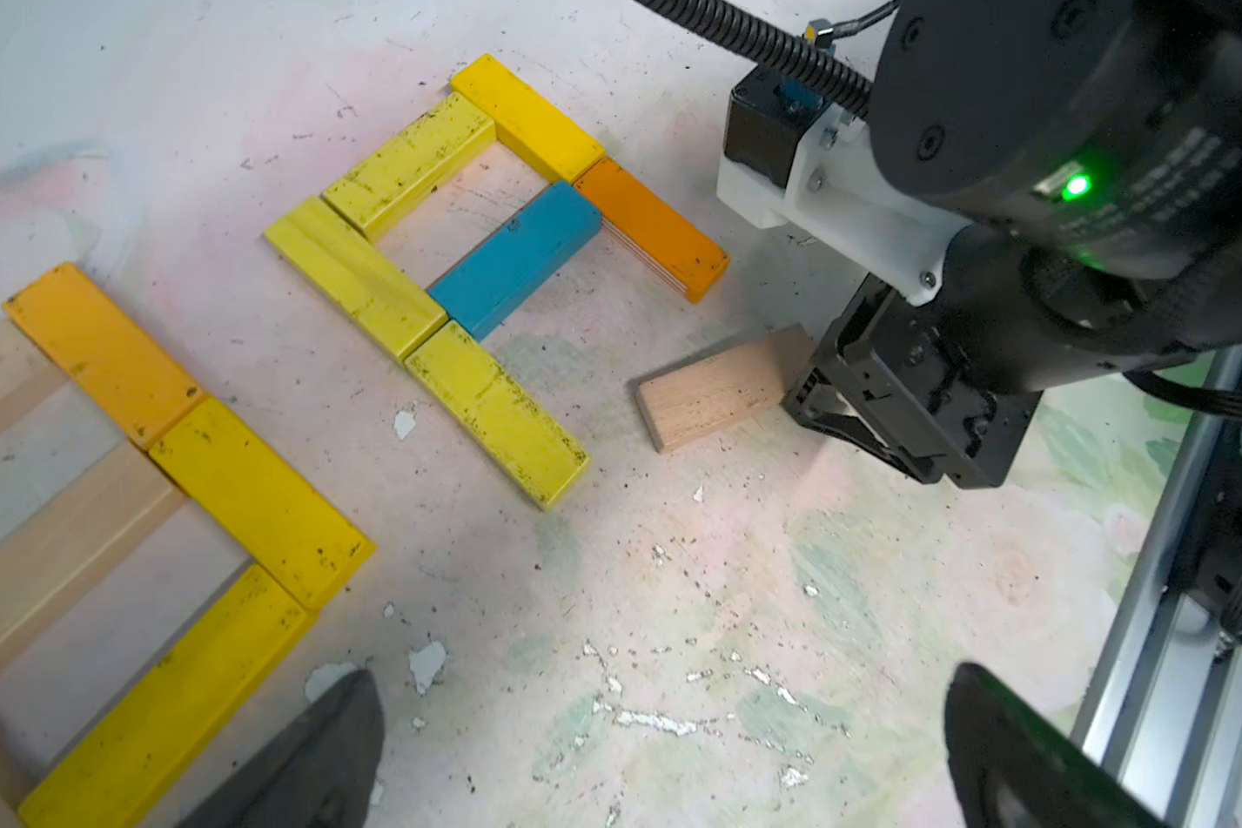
1. Guess the length of the yellow plank at (527, 441).
roughly 8.9 cm
2. Find the depth of the yellow plank at (527, 441).
roughly 25.3 cm
